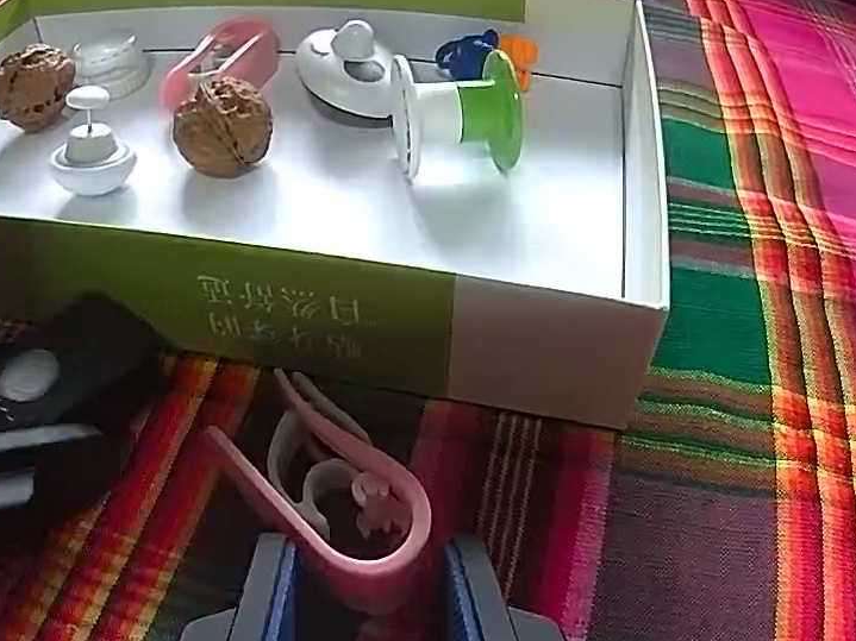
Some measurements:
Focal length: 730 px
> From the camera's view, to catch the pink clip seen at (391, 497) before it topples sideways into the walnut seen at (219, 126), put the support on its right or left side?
left
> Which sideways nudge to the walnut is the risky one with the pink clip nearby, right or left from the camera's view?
right
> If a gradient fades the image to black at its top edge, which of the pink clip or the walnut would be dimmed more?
the walnut
